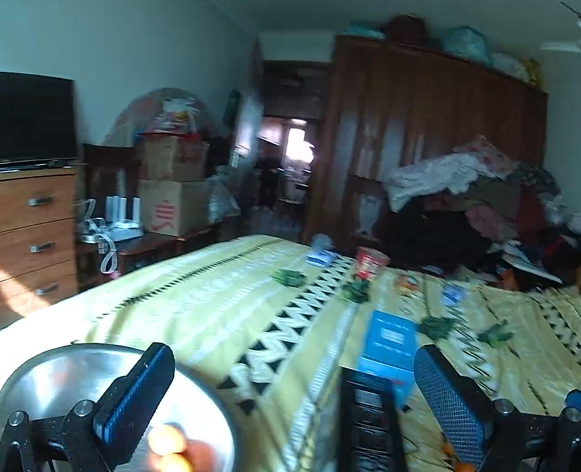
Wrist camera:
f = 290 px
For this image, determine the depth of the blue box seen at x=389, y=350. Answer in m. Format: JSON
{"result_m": 0.362}

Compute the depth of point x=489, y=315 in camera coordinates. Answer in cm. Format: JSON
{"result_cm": 92.3}

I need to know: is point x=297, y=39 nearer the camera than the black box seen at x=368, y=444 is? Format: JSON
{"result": false}

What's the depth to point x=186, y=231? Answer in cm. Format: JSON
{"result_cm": 170.6}

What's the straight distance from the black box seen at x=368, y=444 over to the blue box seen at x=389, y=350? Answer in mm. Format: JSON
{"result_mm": 176}

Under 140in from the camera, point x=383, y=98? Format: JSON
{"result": true}

